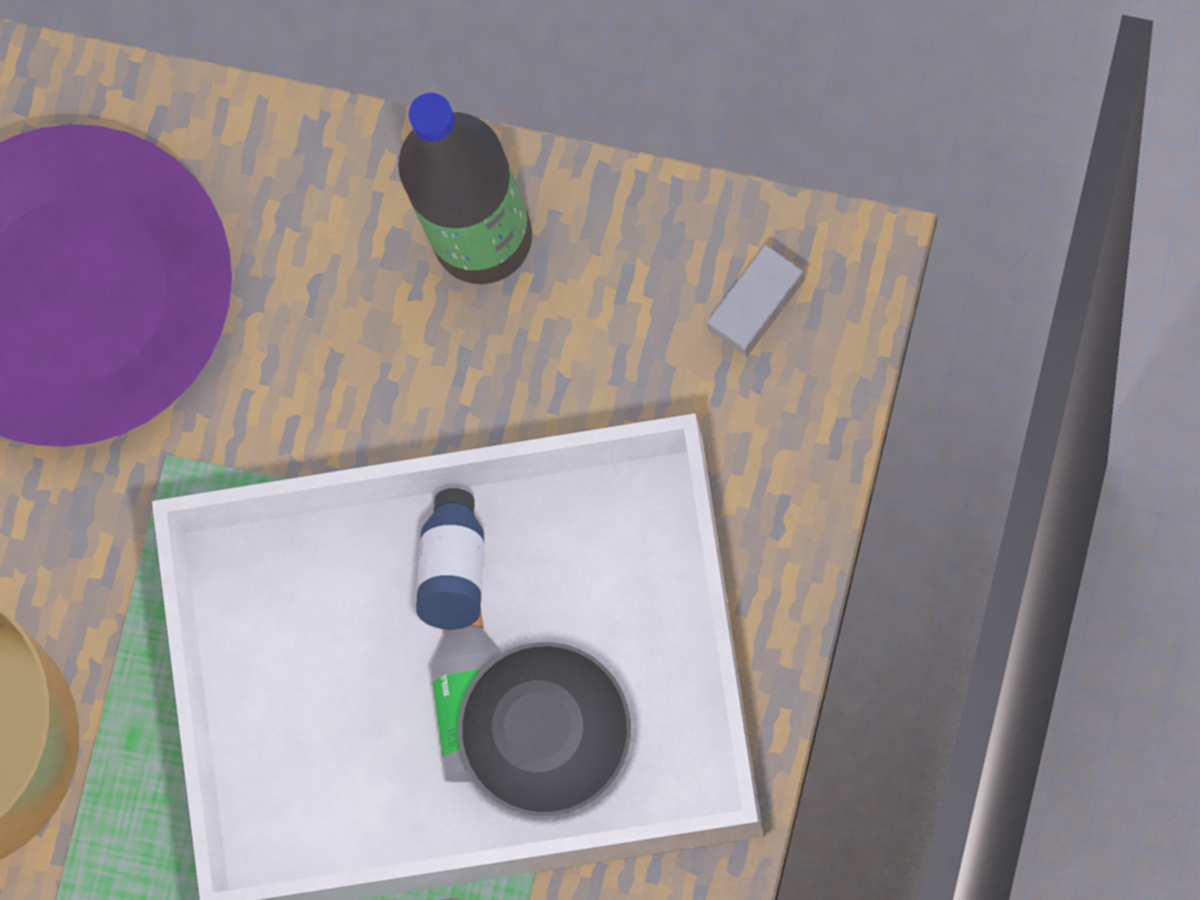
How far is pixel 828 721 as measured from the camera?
3.837m

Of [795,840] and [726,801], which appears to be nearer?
[726,801]

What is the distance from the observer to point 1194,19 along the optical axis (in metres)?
3.956

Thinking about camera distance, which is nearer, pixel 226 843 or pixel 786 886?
pixel 226 843

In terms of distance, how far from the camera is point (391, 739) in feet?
10.235

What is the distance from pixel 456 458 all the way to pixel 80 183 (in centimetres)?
38.7

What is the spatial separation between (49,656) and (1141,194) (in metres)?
1.257

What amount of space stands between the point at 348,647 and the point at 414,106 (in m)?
0.443

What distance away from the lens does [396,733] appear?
312.0cm

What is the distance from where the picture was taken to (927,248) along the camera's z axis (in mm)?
3175

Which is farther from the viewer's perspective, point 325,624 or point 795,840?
point 795,840

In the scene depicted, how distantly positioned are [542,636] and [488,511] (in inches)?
4.05

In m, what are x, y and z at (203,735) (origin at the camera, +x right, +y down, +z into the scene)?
(-0.288, 0.208, 3.104)

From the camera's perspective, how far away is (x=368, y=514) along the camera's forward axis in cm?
316.0

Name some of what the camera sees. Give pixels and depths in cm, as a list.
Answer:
- bowl (544, 729): 306.3 cm
- bottle (463, 192): 300.2 cm

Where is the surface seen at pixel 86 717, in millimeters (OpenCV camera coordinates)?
(-379, 197, 3150)

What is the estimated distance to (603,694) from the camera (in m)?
3.048

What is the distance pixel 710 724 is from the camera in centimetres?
310.1
